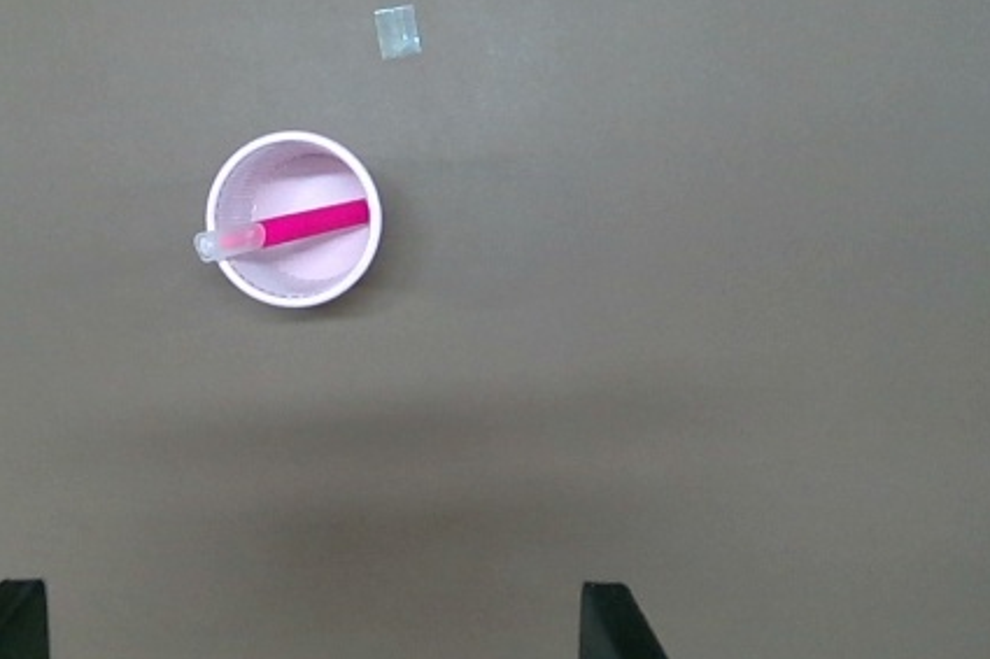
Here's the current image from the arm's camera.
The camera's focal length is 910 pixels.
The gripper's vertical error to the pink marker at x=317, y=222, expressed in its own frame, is 5.3 cm up.
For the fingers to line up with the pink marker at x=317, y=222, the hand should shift 2.3 cm to the left.
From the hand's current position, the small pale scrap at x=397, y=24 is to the right.
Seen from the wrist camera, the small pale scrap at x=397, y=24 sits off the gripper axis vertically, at 16.9 cm up.
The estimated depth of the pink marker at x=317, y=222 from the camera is 52.2 cm.
